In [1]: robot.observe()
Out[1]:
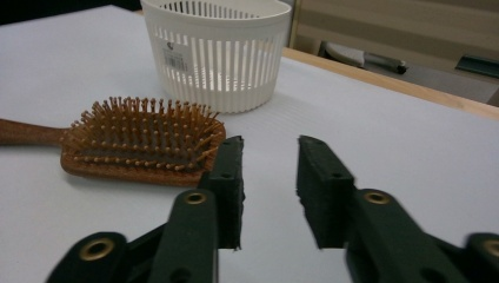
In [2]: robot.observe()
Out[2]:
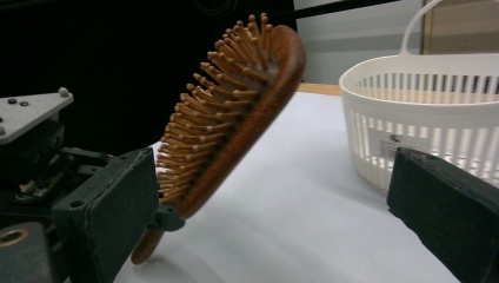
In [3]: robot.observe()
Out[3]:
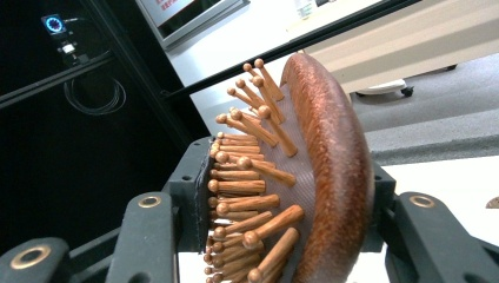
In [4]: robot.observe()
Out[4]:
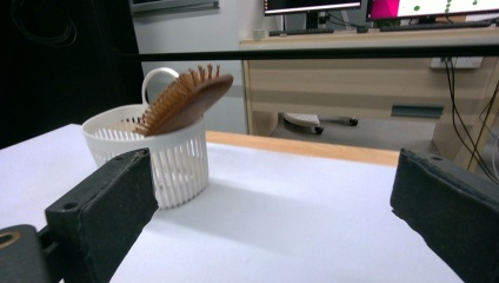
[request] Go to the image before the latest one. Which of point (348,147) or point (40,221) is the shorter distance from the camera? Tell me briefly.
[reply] Of the two, point (348,147) and point (40,221), the one nearest the camera is point (348,147).
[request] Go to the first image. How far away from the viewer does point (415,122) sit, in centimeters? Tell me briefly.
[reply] Relative to the camera, point (415,122) sits at a depth of 29.1 centimetres.
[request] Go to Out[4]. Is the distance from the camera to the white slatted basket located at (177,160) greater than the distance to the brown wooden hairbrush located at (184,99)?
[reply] Yep.
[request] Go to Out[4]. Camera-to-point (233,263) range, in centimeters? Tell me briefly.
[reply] The camera sees point (233,263) at a depth of 23.8 centimetres.
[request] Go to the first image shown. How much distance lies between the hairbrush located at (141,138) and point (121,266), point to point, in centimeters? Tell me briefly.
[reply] From the hairbrush located at (141,138) to point (121,266) it is 16.6 centimetres.
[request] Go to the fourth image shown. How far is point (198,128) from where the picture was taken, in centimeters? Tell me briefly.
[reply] Along the camera's viewing axis, point (198,128) is 30.9 centimetres out.
